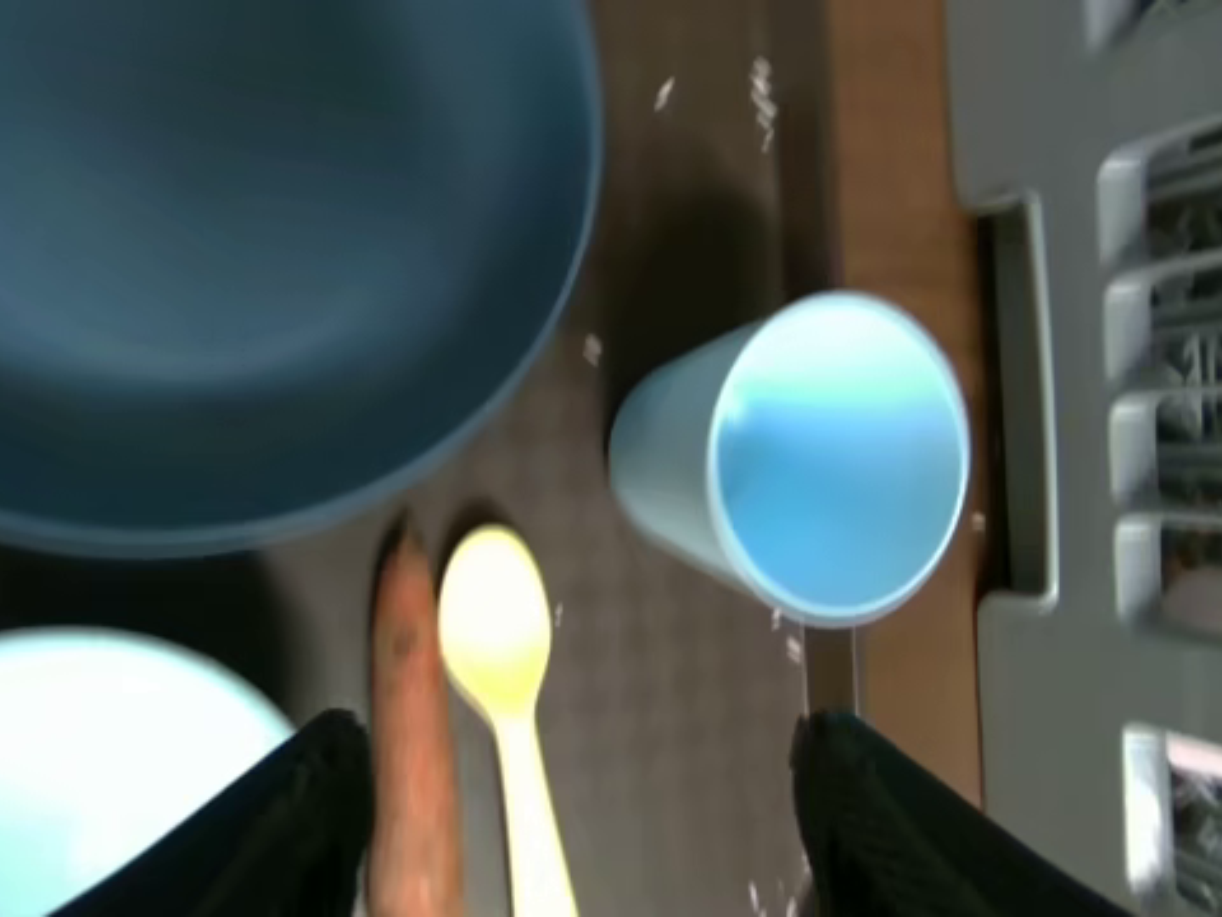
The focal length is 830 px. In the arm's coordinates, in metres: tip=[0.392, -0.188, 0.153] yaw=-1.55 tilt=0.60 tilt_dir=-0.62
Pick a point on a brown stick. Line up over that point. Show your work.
Brown stick: pixel (413, 874)
Going straight down, the gripper lands at: (372, 587)
Error right in the image ~ 0.009 m
Error up in the image ~ -0.075 m
Image right, in the arm's axes = (cos(yaw), sin(yaw)) = (cos(-1.55), sin(-1.55)) = (0.021, -1.000)
Image up, in the arm's axes = (-sin(yaw), cos(yaw)) = (1.000, 0.021)
Move = error right * image right + error up * image up = 0.009 * (0.021, -1.000) + (-0.075) * (1.000, 0.021) = (-0.075, -0.011) m
New position = tip + move = (0.392, -0.188) + (-0.075, -0.011) = (0.317, -0.199) m
Distance to move = sqrt((-0.075)**2 + (-0.011)**2) = 0.076 m
Lined up before the move (within 0.02 m)? 0.076 >= 0.02, so no
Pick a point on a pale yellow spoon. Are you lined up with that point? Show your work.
Pale yellow spoon: pixel (495, 599)
Going straight down, the gripper lands at: (372, 587)
Error right in the image ~ 0.035 m
Error up in the image ~ -0.004 m
Image right, in the arm's axes = (cos(yaw), sin(yaw)) = (cos(-1.55), sin(-1.55)) = (0.021, -1.000)
Image up, in the arm's axes = (-sin(yaw), cos(yaw)) = (1.000, 0.021)
Move = error right * image right + error up * image up = 0.035 * (0.021, -1.000) + (-0.004) * (1.000, 0.021) = (-0.003, -0.035) m
New position = tip + move = (0.392, -0.188) + (-0.003, -0.035) = (0.389, -0.223) m
Distance to move = sqrt((-0.003)**2 + (-0.035)**2) = 0.035 m
Lined up (within 0.02 m)? 0.035 >= 0.02, so no
